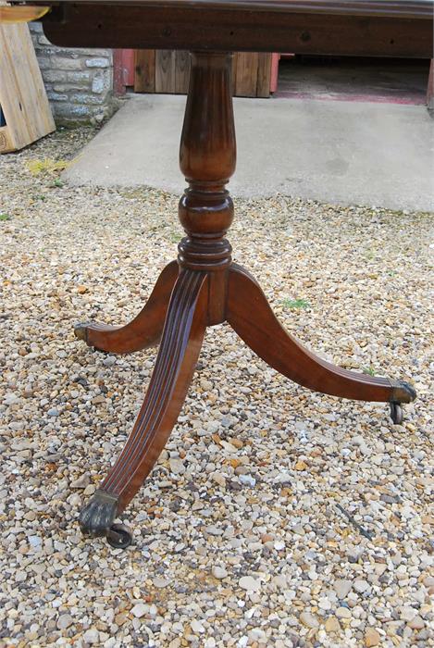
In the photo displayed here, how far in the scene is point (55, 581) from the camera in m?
1.21

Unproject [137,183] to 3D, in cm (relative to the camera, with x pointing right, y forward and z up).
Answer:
(-41, 349, 71)

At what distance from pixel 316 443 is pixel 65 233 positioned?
169 centimetres

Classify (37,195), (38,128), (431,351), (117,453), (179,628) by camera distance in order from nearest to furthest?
1. (179,628)
2. (117,453)
3. (431,351)
4. (37,195)
5. (38,128)

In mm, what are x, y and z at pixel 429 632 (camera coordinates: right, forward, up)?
(357, 1150, -518)

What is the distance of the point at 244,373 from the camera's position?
1890 millimetres

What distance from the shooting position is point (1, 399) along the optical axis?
5.68 ft

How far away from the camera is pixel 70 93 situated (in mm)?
4324

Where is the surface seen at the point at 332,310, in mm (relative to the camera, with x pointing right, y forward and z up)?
(391, 2316, 45)

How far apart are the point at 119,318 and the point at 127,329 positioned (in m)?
0.42

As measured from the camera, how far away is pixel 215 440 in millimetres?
1607

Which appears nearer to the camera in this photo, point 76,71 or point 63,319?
point 63,319

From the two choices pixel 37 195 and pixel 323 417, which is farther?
pixel 37 195

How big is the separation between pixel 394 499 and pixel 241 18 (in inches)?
39.2

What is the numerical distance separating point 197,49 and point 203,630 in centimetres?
95

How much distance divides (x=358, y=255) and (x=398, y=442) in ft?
4.27

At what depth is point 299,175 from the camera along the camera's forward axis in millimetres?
3598

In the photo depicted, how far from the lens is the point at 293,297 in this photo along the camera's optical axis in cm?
240

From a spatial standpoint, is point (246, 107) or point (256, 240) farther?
point (246, 107)

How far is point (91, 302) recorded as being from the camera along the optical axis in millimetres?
2289

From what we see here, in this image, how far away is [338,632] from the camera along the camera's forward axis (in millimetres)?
1145

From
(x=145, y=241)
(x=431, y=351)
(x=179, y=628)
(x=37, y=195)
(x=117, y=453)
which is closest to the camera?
(x=179, y=628)

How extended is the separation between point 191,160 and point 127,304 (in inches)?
37.9
